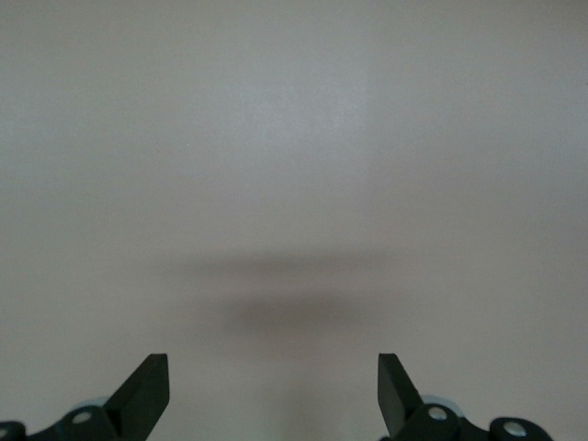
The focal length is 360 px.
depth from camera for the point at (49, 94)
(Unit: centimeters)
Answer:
53.2
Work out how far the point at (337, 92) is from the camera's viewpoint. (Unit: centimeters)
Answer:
53.6
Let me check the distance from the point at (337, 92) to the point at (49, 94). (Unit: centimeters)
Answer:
43.5
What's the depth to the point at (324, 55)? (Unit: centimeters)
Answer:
52.8
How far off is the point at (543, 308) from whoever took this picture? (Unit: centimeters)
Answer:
58.9
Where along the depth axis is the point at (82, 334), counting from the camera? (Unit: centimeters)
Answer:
58.8
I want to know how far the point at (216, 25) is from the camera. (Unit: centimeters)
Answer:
52.0
